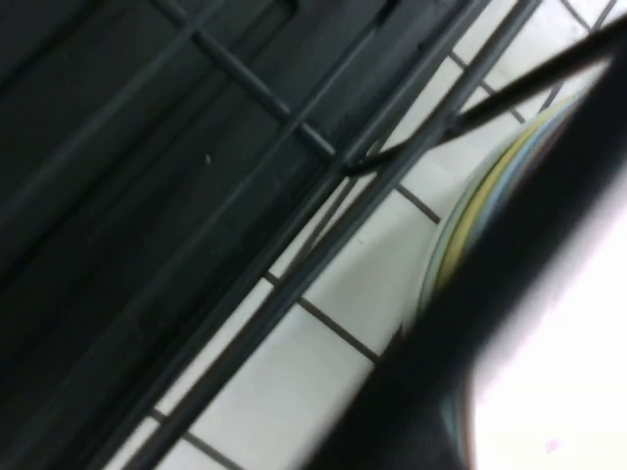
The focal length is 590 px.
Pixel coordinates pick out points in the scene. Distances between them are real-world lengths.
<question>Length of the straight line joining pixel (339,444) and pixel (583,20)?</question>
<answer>20.2 cm</answer>
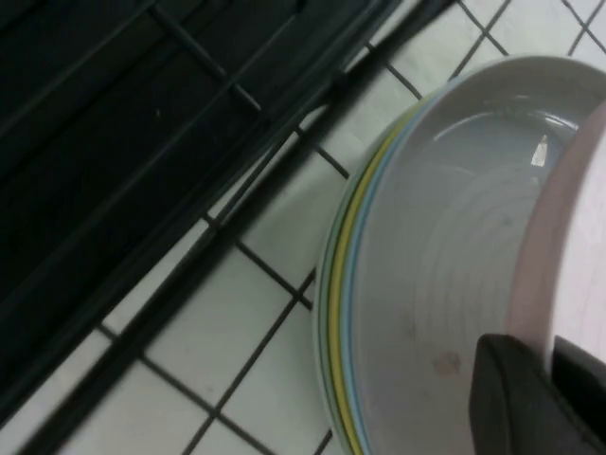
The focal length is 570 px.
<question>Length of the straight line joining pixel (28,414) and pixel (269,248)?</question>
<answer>8.6 cm</answer>
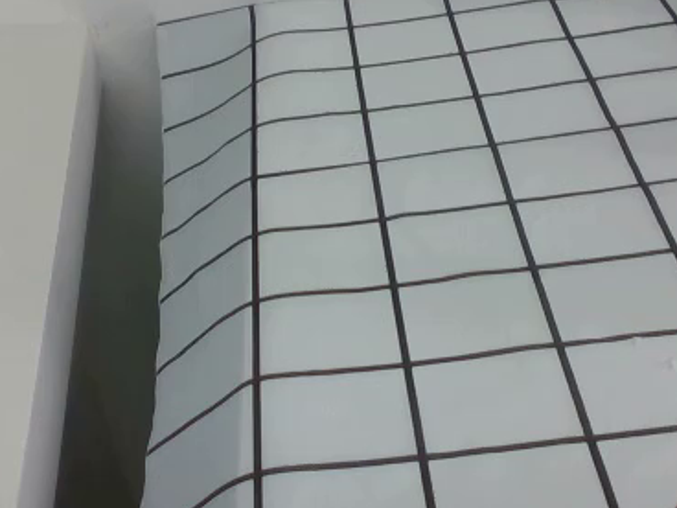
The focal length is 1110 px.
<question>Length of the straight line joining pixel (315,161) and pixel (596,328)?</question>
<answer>13.2 cm</answer>
